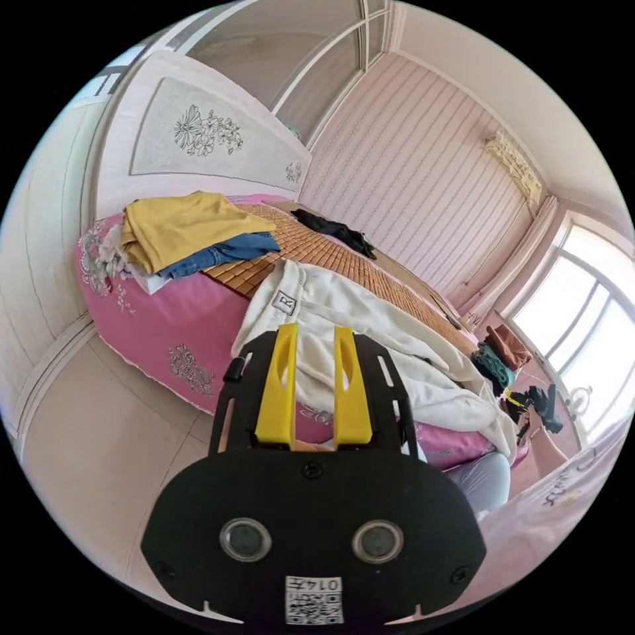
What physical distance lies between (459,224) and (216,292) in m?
2.664

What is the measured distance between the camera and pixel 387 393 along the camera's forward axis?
76 millimetres

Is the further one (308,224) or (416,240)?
(416,240)

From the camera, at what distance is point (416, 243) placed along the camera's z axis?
199.3 centimetres

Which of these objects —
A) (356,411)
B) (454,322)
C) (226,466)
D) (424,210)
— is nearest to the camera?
(226,466)

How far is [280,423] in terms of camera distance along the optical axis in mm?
64

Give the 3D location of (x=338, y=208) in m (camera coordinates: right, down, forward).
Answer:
(0.233, -1.350, 1.929)

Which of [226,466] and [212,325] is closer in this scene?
[226,466]

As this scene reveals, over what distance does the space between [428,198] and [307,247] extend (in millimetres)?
1964

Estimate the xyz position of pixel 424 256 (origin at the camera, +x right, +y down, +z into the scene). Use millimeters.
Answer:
(1361, -866, 2062)

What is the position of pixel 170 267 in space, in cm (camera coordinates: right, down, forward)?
(-24.5, -9.4, 24.3)

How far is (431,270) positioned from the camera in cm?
214.4

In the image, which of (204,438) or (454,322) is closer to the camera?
(204,438)

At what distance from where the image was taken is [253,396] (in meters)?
0.074

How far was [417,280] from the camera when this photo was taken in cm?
182.2

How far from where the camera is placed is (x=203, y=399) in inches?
15.49

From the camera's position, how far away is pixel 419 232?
1912 mm

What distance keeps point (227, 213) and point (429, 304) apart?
1374 millimetres

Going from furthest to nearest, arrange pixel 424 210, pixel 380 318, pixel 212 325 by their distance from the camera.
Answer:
pixel 424 210 → pixel 380 318 → pixel 212 325

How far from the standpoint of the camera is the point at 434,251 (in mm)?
1993

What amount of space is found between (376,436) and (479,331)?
2.996m

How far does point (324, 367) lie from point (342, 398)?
20.6 centimetres

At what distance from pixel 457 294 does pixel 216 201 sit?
291.0 centimetres
